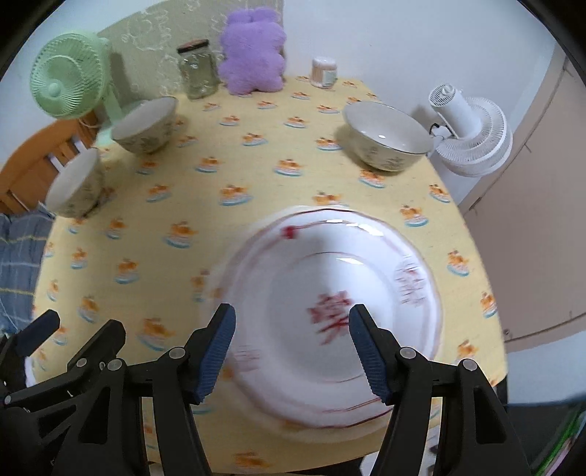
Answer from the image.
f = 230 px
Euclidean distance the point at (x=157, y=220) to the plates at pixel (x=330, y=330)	24.1 centimeters
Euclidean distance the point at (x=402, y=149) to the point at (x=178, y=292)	35.4 centimeters
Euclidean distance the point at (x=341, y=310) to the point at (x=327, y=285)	2.6 centimeters
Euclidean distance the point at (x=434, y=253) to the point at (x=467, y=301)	7.9 centimeters
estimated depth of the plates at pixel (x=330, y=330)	17.9 centimeters
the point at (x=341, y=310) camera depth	18.6 centimeters
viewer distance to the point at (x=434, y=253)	24.1 centimeters
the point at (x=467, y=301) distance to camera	21.3 centimeters
